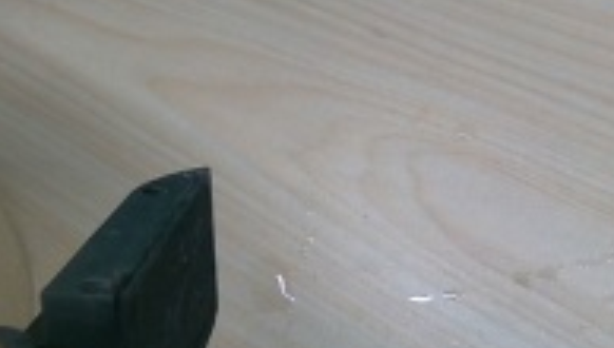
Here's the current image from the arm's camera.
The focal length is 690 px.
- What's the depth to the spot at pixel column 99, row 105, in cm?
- 21.9 centimetres.
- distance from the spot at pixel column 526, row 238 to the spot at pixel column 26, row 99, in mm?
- 158 millimetres.
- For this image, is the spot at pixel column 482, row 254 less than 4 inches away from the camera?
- No.
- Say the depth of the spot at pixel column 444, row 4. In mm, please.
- 240 millimetres.
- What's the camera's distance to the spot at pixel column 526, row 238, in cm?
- 17.6 centimetres.
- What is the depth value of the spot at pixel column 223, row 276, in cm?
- 17.6 centimetres.
